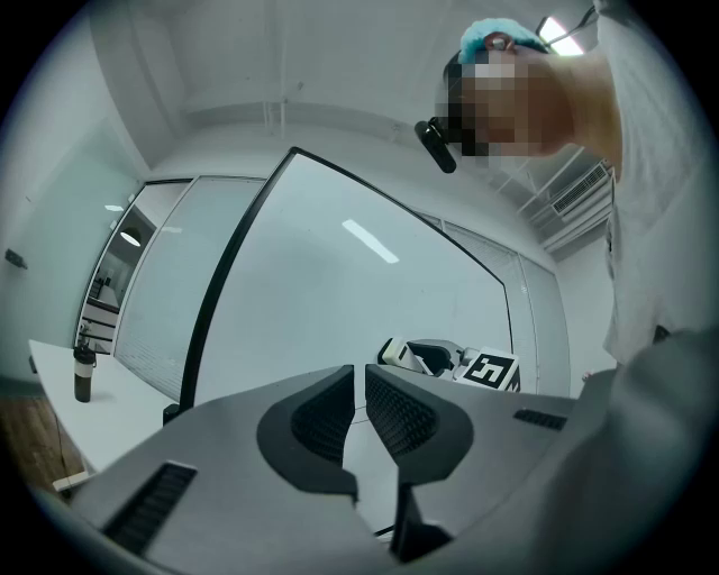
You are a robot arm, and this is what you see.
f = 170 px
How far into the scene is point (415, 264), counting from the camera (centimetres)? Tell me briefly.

Seen from the camera, point (415, 264) lies at a depth of 43.5 centimetres.

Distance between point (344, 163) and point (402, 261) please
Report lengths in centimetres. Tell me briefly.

Going straight from point (344, 163) to point (402, 261) covers 143.2 centimetres.

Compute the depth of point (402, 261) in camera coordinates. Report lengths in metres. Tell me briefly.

The range from the camera to point (402, 261) is 0.414 metres.

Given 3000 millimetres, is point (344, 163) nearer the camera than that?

yes

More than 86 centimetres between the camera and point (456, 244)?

no

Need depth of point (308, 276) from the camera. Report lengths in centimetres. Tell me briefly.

From the viewpoint of this photo, point (308, 276) is 28.3 centimetres away.

